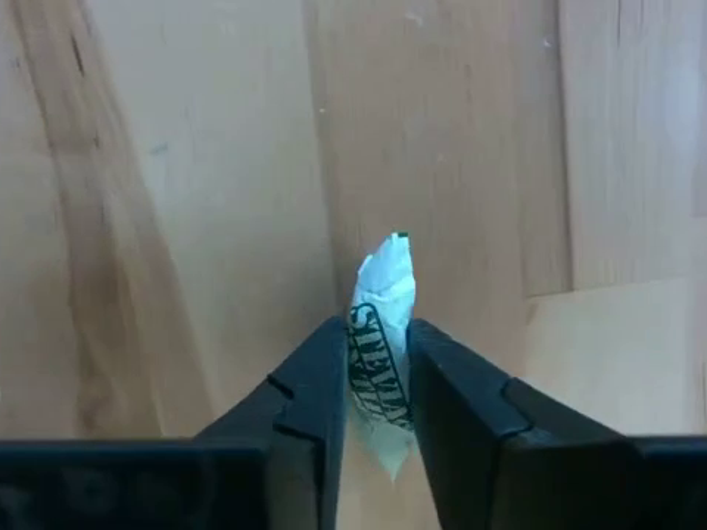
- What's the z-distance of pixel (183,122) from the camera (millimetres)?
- 94 mm.
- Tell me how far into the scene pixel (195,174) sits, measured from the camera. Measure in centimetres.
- 10 cm.
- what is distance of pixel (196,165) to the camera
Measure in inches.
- 4 in.
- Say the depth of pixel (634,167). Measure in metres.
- 0.11 m.
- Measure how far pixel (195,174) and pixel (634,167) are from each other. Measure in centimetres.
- 10 cm.
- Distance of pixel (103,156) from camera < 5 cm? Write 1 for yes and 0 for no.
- 0
